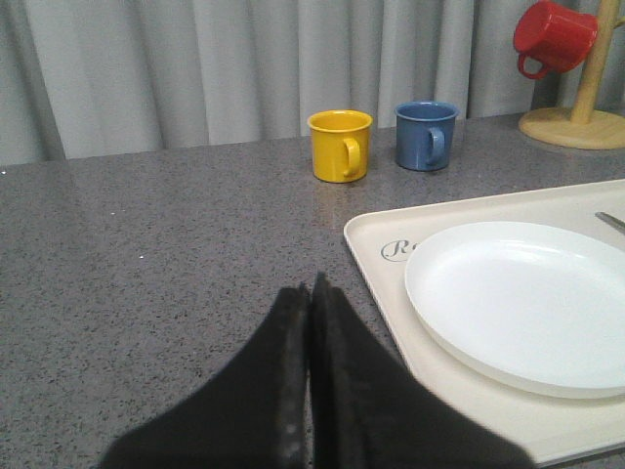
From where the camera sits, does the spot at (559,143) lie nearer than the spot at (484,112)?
yes
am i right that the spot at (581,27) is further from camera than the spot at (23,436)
yes
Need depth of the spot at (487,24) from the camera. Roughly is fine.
730 mm
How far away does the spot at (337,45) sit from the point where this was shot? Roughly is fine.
699 mm
